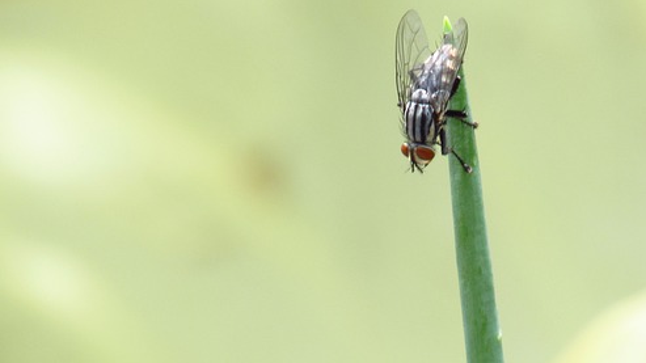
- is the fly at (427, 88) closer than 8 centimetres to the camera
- Nope.
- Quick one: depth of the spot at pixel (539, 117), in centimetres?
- 19.7 centimetres.
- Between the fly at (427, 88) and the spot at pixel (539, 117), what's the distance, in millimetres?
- 51 millimetres.
